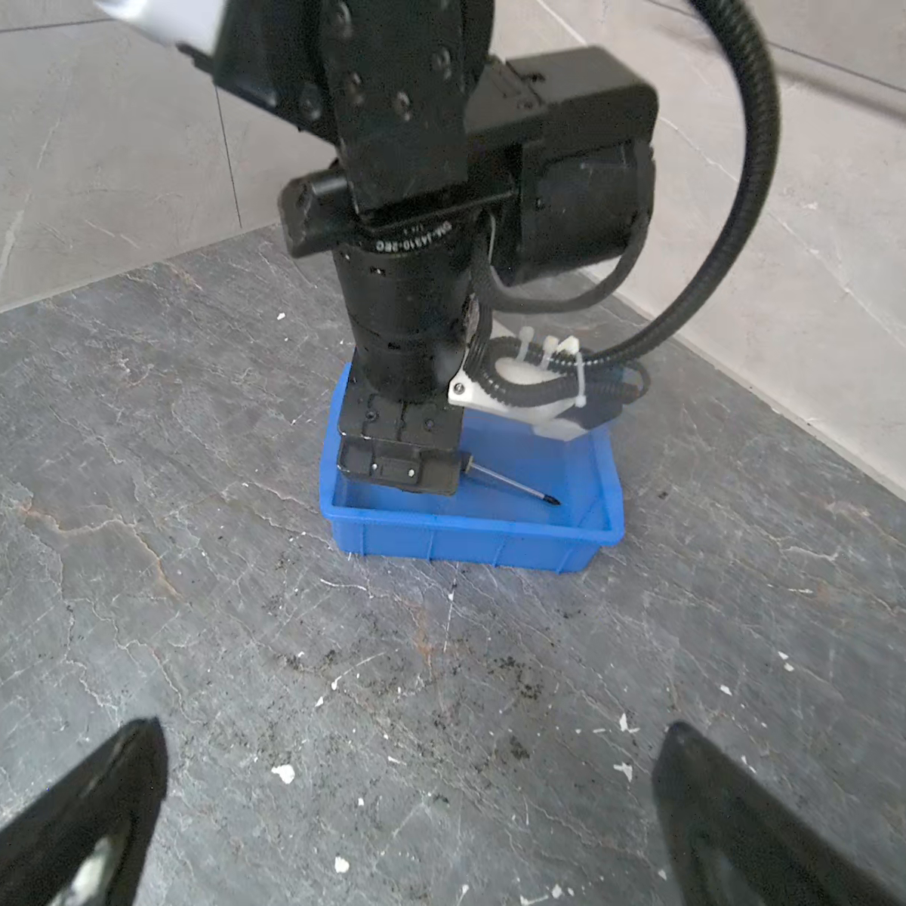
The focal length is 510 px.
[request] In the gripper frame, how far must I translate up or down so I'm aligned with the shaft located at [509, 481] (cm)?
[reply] down by 11.7 centimeters
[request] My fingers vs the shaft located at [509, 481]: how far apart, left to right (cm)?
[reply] right by 7.5 centimeters
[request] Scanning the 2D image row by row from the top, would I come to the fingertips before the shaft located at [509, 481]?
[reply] no
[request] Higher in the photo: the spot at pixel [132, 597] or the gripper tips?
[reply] the spot at pixel [132, 597]
